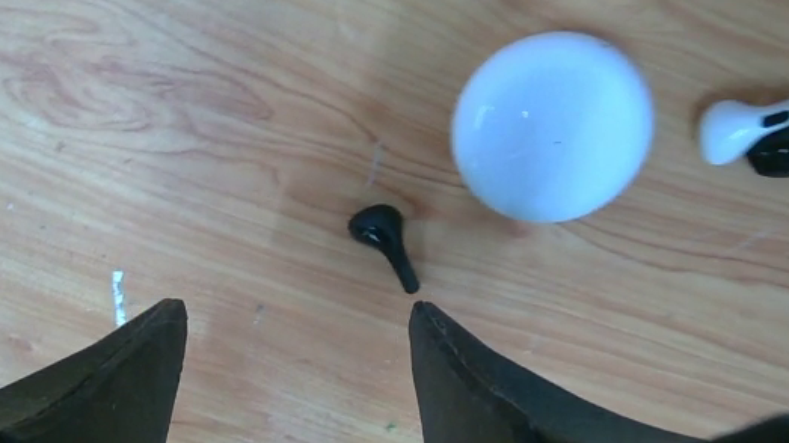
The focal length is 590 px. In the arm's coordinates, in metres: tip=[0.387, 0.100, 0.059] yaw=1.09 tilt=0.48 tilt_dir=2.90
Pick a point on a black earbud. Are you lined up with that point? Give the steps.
Black earbud: at (377, 225)
Where the gripper would land: (317, 249)
Error right in the picture ≈ 0.019 m
Error up in the picture ≈ 0.012 m
Picture right, in the arm's axes = (cos(yaw), sin(yaw)) = (cos(1.09), sin(1.09)) = (0.462, 0.887)
Picture up, in the arm's axes = (-sin(yaw), cos(yaw)) = (-0.887, 0.462)
Move = error right × picture right + error up × picture up = 0.019 × (0.462, 0.887) + 0.012 × (-0.887, 0.462) = (-0.002, 0.022) m
Goal = tip + move = (0.387, 0.100) + (-0.002, 0.022) = (0.385, 0.122) m
Length of the move = √((-0.002)² + 0.022²) = 0.022 m
Lined up (within 0.02 m)? 0.022 ≥ 0.02, so no
